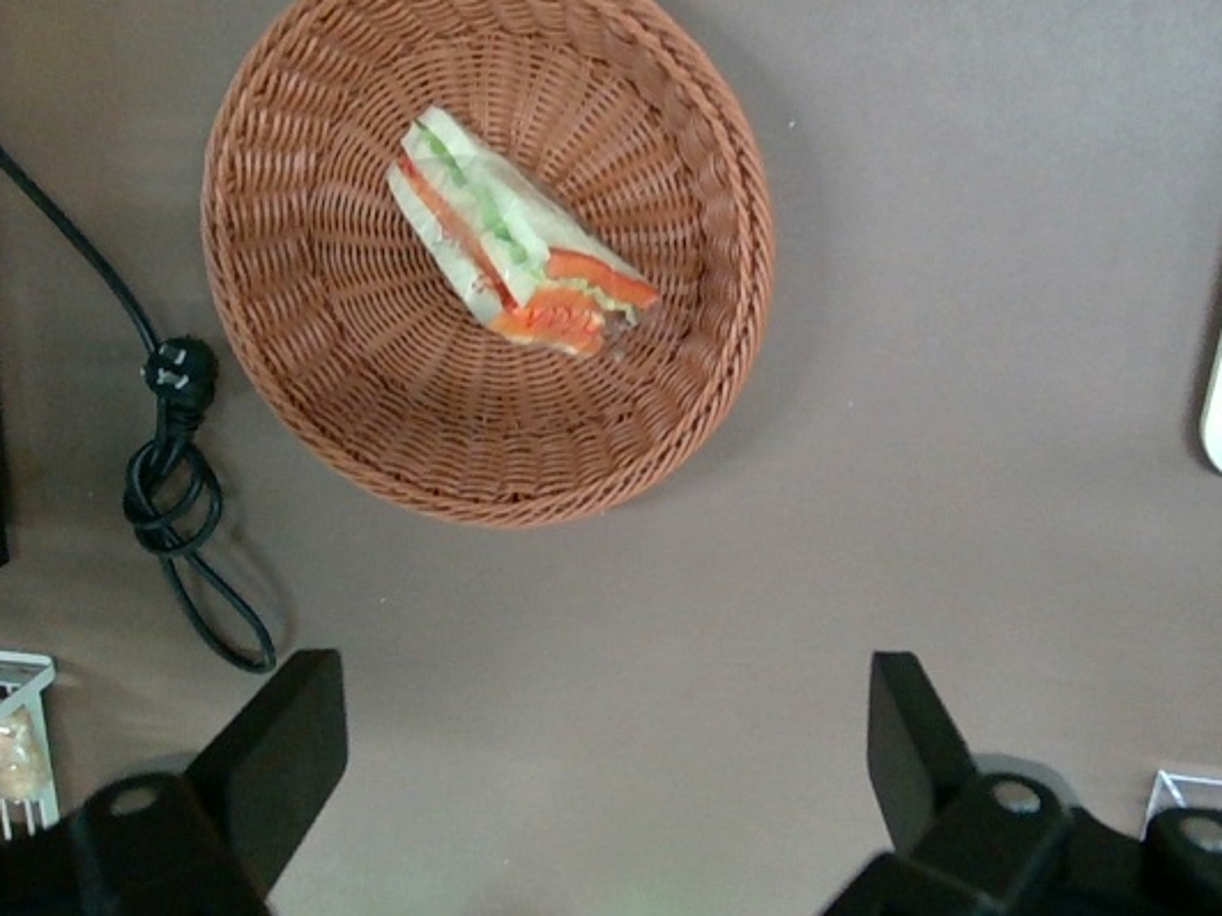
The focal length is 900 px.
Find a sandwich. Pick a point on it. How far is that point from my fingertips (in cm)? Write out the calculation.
Where the fingertips would meet: at (614, 664), depth: about 16.3 cm
Sandwich: at (514, 247), depth: about 37.9 cm
Forward = object depth - fingertip depth = 37.9 - 16.3 = 21.6 cm
Right of the fingertips: about -5.8 cm
Down from the fingertips: about -10.8 cm
Total distance = sqrt(forward^2 + right^2 + down^2) = sqrt(21.6^2 + (-5.8)^2 + (-10.8)^2) = 24.8 cm
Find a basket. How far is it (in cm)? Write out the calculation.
Location: (309, 367)
Opposite edges: (210, 279), (764, 186)
Span in pixels = sqrt((764 - 210)^2 + (279 - 186)^2) = 562 px
Actual span: about 29.0 cm
Depth = focal length * actual span / span in pixels = 900 * 29.0 / 562 = 46.4 cm
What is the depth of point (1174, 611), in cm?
52.1
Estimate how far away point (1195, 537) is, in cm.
50.7
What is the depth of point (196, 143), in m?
0.50
